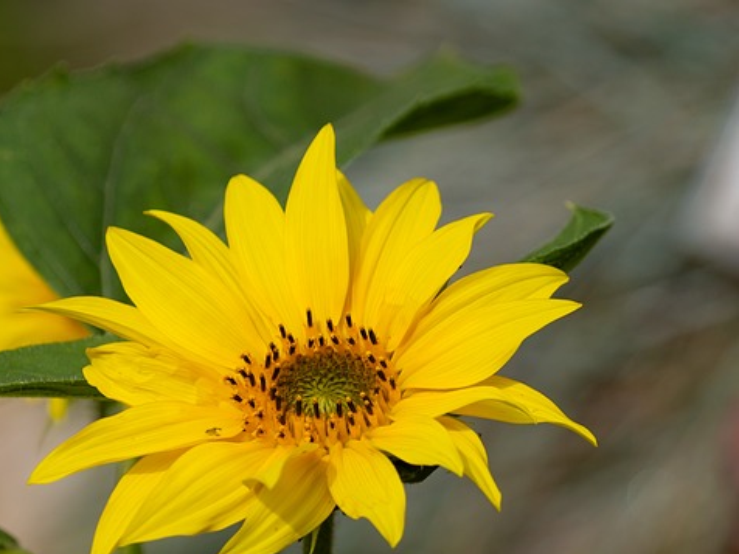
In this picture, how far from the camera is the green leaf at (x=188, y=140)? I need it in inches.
18.5
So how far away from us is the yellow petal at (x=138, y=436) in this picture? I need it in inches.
14.2
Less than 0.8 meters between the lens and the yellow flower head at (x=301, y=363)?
yes
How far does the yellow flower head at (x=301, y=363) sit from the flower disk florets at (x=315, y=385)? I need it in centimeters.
0.6
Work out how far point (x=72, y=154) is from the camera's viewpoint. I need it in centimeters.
45.9
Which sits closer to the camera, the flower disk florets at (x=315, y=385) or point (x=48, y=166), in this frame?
flower disk florets at (x=315, y=385)
